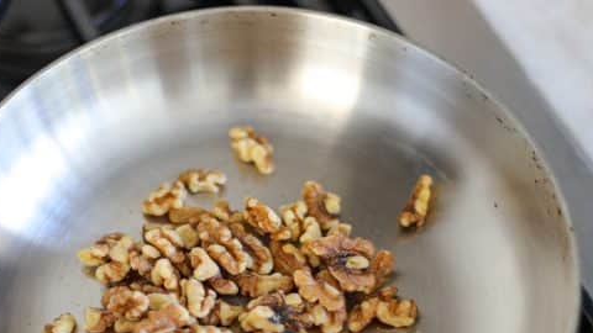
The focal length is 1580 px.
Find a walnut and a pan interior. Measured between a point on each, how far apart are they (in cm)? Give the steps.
Walnut: at (346, 260), depth ≈ 63.5 cm
Pan interior: at (321, 138), depth ≈ 68.6 cm
Offset in the image plane ≈ 5.5 cm
Depth offset = 68.6 - 63.5 = 5.1 cm
Straight-line distance = √(offset in the image plane² + depth offset²) = √(5.5² + 5.1²) = 7.5 cm
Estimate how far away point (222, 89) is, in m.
0.70
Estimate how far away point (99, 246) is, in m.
0.64
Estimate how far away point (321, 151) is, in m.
0.68
